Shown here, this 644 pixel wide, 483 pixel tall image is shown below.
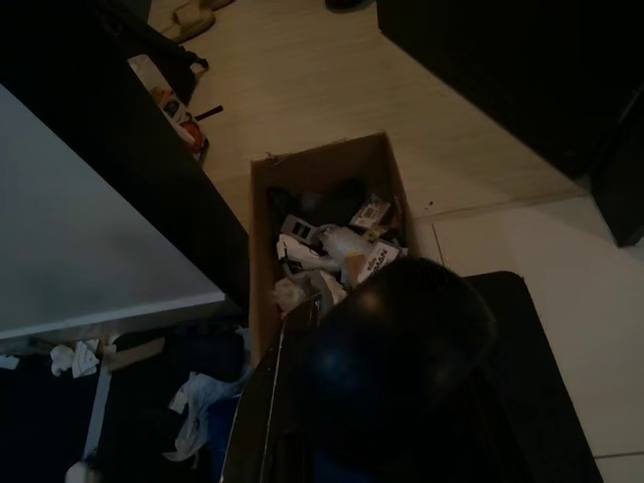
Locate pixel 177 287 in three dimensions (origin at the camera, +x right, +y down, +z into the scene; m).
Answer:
(-0.255, 0.101, 0.728)

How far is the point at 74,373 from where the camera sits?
840mm

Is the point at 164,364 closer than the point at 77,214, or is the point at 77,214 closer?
the point at 77,214

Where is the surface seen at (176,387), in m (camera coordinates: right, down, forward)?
(-0.274, 0.303, 0.775)

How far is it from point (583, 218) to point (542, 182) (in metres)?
0.107

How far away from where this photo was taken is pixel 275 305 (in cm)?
73.1

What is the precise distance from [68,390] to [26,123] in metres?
0.666

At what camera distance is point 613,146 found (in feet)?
2.408

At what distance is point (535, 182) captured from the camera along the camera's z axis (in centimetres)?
84.1

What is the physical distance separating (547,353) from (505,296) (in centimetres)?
11.8

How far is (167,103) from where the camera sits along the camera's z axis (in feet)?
3.342

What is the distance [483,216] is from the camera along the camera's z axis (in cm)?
82.7

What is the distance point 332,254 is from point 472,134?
1.532ft

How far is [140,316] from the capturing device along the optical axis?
0.791 meters

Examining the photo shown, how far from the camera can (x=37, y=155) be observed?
0.423m

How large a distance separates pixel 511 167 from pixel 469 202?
12.9 cm

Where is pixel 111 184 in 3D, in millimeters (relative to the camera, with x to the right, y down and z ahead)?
(-244, -55, 473)

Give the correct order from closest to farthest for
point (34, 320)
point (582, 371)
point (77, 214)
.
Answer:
point (77, 214), point (582, 371), point (34, 320)

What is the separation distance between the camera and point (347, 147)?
2.592 feet

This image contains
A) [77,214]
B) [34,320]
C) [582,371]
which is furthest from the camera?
[34,320]

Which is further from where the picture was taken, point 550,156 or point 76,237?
point 550,156

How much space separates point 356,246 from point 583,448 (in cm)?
46.4

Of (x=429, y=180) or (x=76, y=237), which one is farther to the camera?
(x=429, y=180)
